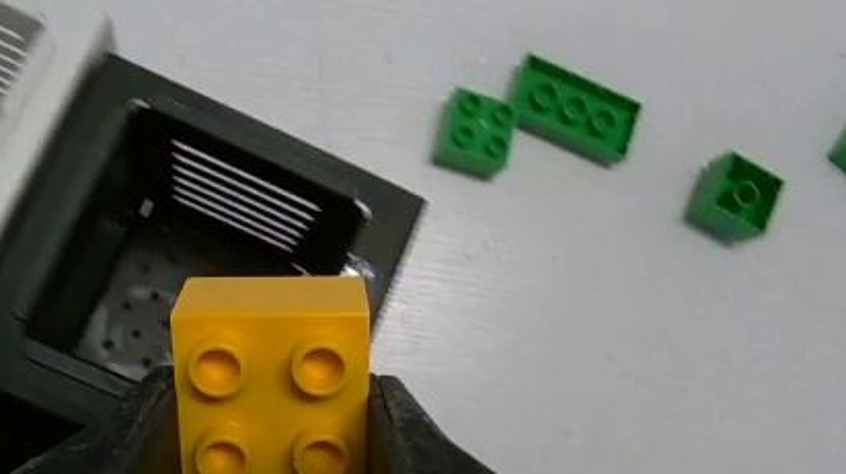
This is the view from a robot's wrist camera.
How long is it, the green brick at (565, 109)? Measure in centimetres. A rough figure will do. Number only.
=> 6
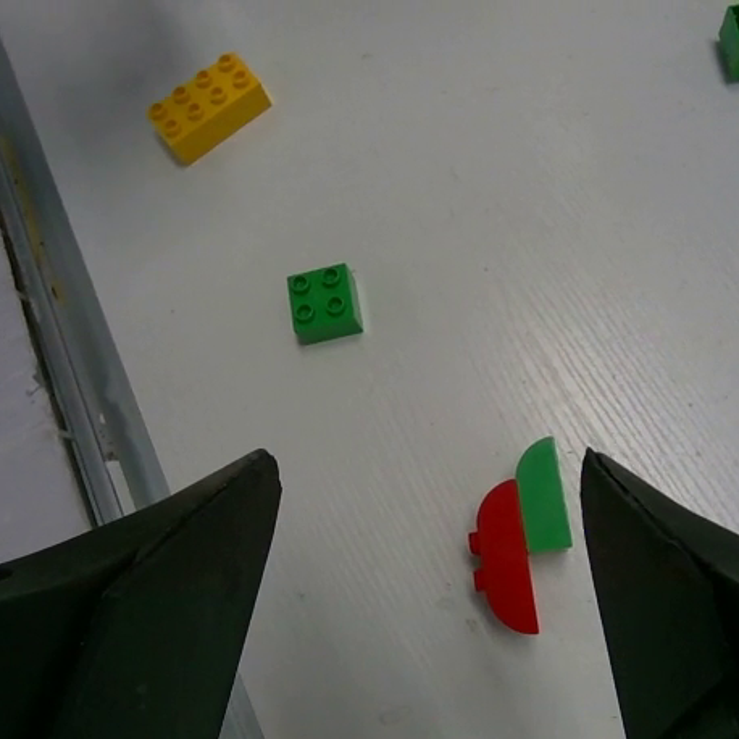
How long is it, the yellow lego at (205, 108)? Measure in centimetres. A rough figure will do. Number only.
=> 6
